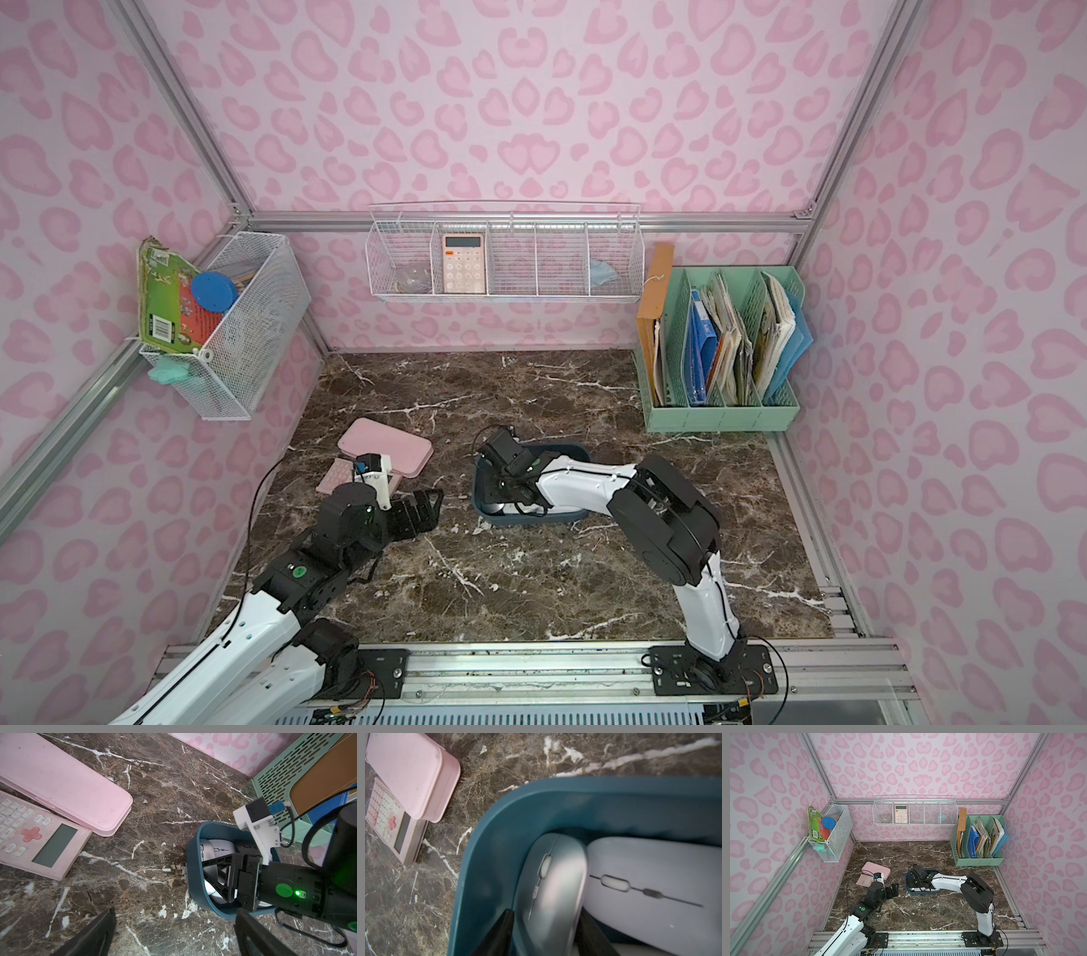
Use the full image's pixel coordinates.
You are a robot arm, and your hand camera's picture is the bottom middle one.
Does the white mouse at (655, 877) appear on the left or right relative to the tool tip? right
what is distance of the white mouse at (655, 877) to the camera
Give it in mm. 67 millimetres
